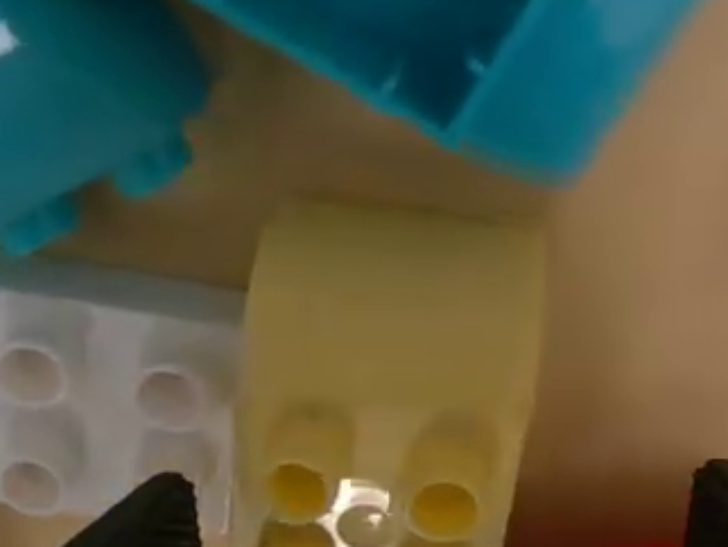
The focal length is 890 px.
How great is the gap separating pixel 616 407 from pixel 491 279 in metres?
0.03

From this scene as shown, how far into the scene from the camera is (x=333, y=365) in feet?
0.30

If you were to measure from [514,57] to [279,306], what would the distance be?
0.121 ft

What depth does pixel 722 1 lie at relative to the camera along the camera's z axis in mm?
92

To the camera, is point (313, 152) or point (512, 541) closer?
point (313, 152)

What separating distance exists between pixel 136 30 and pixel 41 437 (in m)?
0.05

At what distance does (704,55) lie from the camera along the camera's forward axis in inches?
3.76

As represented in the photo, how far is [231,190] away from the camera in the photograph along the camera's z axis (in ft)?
0.36

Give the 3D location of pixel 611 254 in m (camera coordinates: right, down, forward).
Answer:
(0.031, -0.002, 0.108)

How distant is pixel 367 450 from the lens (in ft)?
0.31

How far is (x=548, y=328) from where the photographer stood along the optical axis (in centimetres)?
11.4

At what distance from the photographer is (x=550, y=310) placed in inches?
4.43

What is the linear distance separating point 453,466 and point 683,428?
43 millimetres

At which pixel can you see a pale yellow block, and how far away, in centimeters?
[390,360], 9.2 centimeters

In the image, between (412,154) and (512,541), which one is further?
(512,541)

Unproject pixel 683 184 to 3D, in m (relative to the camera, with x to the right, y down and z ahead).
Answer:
(0.038, -0.011, 0.103)

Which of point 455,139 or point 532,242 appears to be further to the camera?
point 532,242

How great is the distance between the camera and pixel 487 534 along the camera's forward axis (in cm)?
10.0
